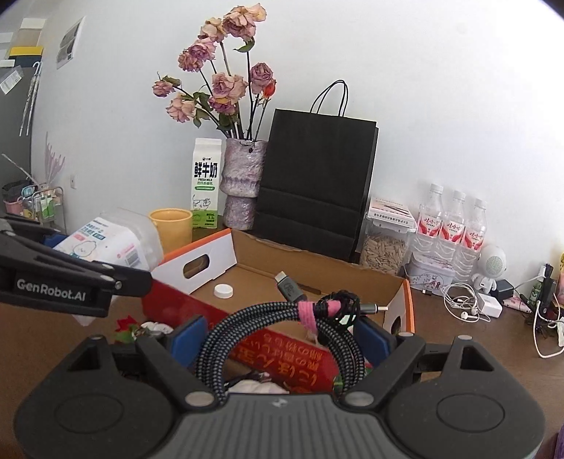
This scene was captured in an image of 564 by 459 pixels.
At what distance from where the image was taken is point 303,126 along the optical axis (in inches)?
23.79

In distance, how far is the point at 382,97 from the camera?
0.602 metres

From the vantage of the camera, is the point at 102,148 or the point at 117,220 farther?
the point at 102,148

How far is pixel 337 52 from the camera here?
24.28 inches

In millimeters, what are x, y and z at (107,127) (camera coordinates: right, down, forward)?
(-836, -513, 1056)

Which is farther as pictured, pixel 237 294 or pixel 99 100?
pixel 99 100

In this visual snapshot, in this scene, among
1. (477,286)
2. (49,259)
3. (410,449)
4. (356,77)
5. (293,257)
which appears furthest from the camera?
(356,77)

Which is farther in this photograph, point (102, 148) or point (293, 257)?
point (102, 148)

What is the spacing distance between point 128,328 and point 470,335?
21.04 inches

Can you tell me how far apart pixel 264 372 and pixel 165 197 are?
865 mm

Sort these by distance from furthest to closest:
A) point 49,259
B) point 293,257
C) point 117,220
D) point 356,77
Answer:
point 356,77, point 293,257, point 117,220, point 49,259

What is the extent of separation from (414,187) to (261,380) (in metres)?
0.572

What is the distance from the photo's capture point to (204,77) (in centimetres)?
77.7

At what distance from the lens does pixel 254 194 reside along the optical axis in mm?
689

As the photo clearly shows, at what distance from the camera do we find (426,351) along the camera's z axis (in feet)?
0.254

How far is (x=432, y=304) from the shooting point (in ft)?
1.562

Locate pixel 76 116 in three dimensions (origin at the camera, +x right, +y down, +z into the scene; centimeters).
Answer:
(-121.2, -70.9, 117.8)

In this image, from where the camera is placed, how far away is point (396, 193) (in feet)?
2.103

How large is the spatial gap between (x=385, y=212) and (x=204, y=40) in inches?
21.47

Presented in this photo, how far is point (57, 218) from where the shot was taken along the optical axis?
56.43 inches

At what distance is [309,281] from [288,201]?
0.241 metres

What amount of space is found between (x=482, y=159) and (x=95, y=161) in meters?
1.592

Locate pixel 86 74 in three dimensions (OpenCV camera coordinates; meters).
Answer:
(-1.126, -0.944, 1.087)
